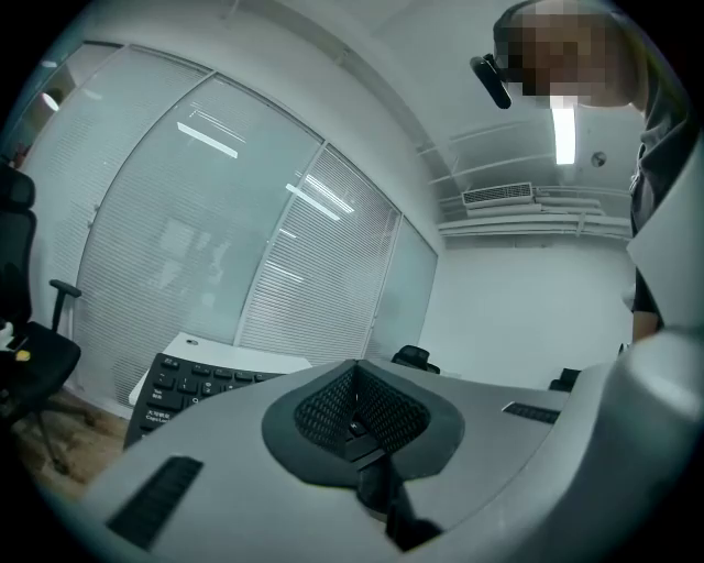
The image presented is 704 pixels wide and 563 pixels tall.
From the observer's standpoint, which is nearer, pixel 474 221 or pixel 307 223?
pixel 307 223

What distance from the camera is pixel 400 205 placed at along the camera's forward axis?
1.64 m

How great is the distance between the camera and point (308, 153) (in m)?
1.00

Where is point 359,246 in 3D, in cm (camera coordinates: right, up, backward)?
(5.1, 28.4, -135.0)

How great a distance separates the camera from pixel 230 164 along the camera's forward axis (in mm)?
703

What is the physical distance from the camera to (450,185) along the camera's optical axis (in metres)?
2.13

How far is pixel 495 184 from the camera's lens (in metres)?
1.73

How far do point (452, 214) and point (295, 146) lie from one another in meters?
2.39

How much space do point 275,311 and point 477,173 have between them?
286.2 centimetres

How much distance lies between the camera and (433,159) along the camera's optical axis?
6.256 feet

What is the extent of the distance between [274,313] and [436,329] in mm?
1946

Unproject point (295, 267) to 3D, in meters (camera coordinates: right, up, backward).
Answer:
(-0.370, 0.087, -1.033)

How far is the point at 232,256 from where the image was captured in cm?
79.0

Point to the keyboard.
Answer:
[186,386]

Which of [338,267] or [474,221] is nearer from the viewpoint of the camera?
[338,267]

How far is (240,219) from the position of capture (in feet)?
2.60

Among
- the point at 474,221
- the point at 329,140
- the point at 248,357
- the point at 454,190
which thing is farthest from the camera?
the point at 454,190

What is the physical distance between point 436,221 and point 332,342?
83.82 inches
